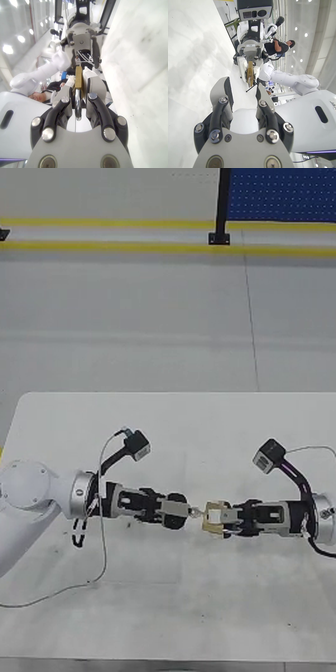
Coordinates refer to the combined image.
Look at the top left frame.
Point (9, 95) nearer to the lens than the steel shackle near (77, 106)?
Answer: no
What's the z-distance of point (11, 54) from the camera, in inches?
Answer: 131.5
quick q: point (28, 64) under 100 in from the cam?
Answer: no
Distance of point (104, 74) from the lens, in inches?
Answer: 18.7
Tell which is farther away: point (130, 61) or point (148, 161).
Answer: point (130, 61)
